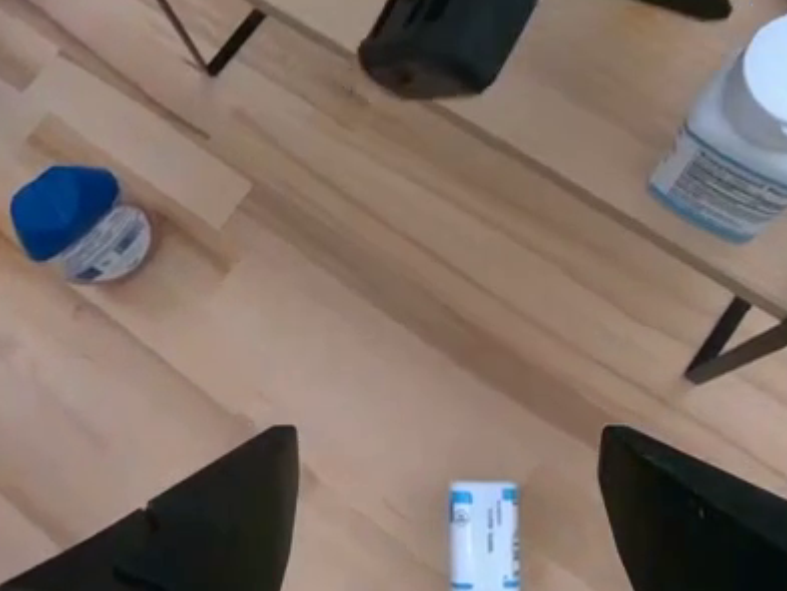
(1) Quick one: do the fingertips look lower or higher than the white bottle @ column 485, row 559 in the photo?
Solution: higher
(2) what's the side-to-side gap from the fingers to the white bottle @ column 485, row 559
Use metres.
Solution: right by 0.037
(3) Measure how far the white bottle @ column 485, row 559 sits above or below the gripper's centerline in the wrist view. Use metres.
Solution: down by 0.174
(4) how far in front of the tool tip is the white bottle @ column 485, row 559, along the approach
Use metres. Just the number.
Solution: 0.186
